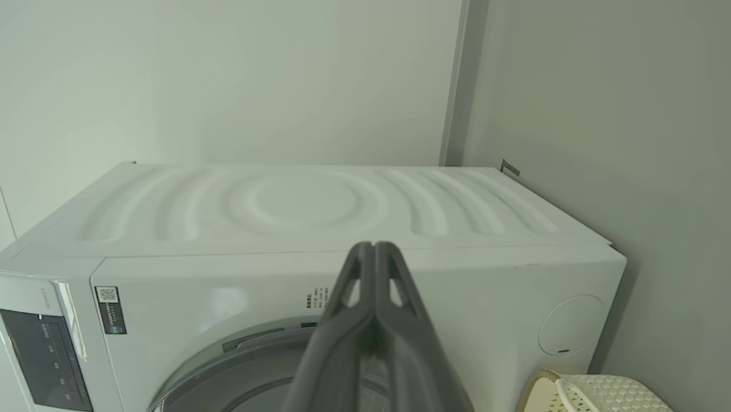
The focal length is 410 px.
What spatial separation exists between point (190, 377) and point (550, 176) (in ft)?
2.112

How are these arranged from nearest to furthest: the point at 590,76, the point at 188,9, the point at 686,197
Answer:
the point at 686,197 < the point at 590,76 < the point at 188,9

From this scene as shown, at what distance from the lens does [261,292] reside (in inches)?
18.85

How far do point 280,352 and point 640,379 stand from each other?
45.6 centimetres

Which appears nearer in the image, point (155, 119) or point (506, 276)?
point (506, 276)

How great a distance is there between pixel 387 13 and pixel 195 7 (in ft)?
1.364

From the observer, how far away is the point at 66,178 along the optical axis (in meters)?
0.952

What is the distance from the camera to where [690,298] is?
17.78 inches

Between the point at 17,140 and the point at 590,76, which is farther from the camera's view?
the point at 17,140

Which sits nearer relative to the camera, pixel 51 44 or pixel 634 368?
pixel 634 368

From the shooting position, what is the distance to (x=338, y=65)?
3.245 feet

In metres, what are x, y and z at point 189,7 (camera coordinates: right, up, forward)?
(-0.376, 0.421, 0.910)

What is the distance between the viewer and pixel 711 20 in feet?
1.531

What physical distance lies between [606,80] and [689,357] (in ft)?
1.285

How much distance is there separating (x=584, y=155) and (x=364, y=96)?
534 millimetres

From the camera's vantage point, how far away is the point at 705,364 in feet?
1.393

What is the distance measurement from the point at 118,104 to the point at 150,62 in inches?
4.77

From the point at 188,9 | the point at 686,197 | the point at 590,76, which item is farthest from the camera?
the point at 188,9

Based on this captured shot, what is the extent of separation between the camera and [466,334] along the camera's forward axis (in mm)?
513

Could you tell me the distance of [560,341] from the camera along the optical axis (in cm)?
54.6

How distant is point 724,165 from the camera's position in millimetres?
434

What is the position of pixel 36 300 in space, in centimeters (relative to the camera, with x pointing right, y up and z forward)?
(-38.6, -10.9, 45.8)

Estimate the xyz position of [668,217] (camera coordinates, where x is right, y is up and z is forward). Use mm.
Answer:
(364, -14, 494)
